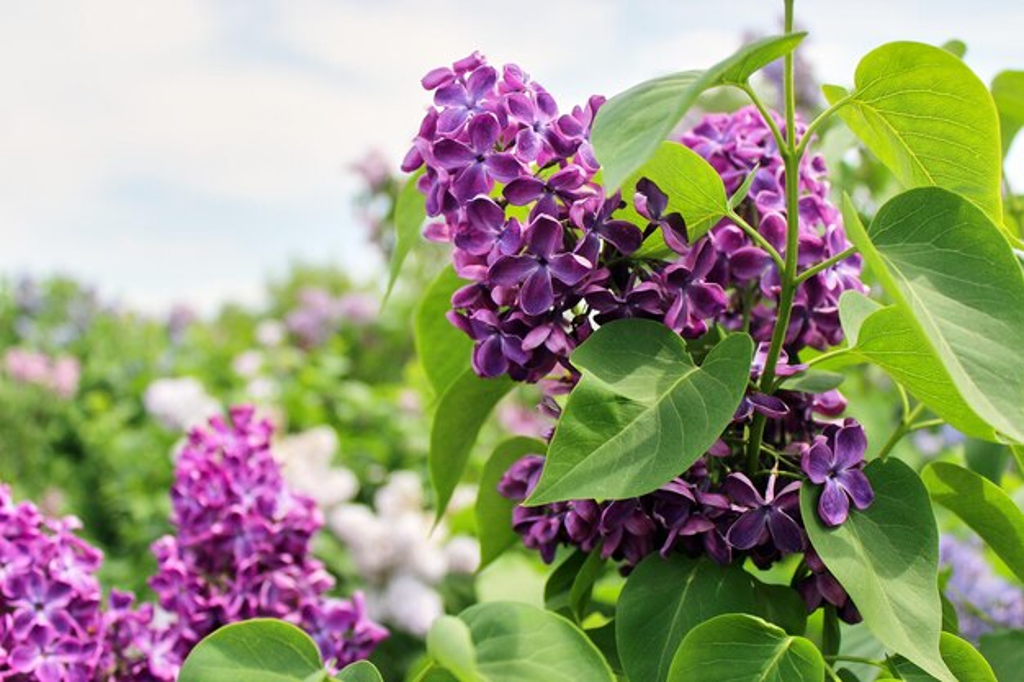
longest extent of the dark purple floret at column 838, row 471: 2.2 centimeters
camera range to the dark purple floret at column 838, row 471: 41.7 centimeters
